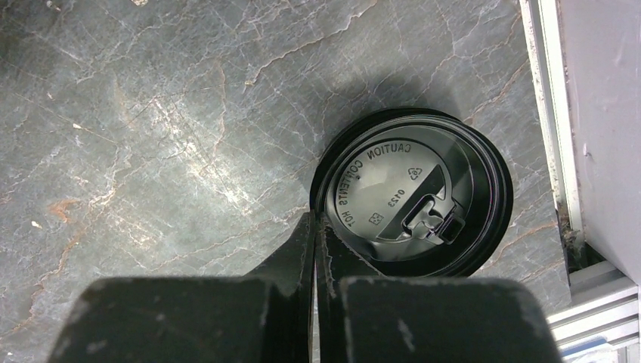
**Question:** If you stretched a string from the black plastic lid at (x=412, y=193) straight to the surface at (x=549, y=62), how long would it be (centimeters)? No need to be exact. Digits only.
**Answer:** 14

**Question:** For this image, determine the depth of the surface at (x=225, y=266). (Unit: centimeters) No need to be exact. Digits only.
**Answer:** 21

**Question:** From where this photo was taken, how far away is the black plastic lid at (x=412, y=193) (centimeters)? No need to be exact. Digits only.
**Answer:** 16

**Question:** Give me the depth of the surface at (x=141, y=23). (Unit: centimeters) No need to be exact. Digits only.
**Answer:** 14

